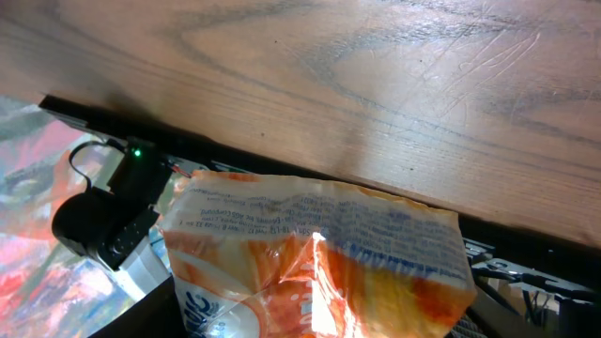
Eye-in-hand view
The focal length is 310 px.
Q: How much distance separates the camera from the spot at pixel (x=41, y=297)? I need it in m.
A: 0.933 metres
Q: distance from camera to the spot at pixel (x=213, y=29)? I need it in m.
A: 0.168 metres
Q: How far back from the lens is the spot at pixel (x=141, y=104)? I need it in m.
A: 0.321 metres
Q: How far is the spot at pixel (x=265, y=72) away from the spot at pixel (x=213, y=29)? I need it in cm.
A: 3.7 centimetres
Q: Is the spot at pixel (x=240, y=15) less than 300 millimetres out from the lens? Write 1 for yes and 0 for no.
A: 1
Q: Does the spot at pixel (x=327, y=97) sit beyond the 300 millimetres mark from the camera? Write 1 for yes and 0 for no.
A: 0
